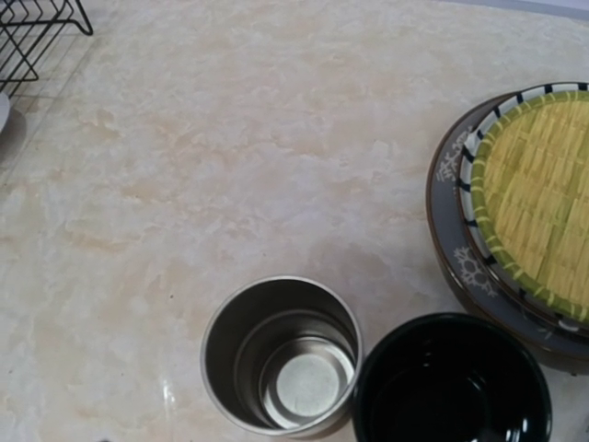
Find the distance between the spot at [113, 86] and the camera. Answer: 45.0cm
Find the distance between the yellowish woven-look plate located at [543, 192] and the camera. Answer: 29.1cm
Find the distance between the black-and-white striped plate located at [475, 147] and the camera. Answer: 31.6cm
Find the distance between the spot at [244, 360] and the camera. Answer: 26.5cm
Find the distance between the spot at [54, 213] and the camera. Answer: 38.2cm
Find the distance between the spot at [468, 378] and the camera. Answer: 26.1cm
